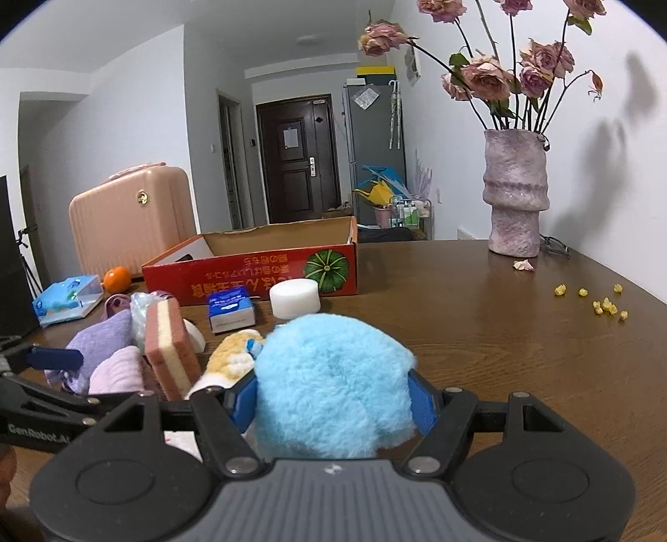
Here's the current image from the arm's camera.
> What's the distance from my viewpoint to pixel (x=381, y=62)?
283.1cm
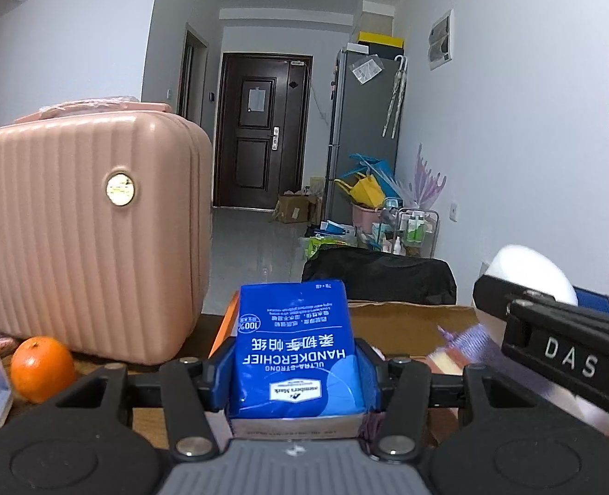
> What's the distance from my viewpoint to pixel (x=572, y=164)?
79.9cm
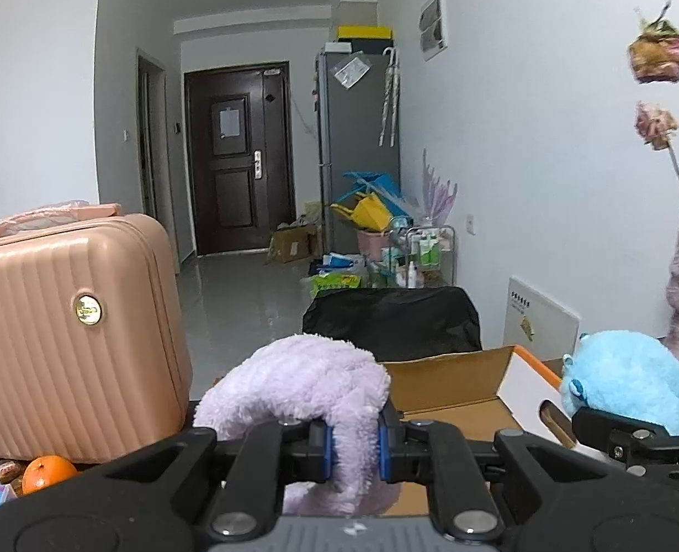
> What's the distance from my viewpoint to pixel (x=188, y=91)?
411.6cm
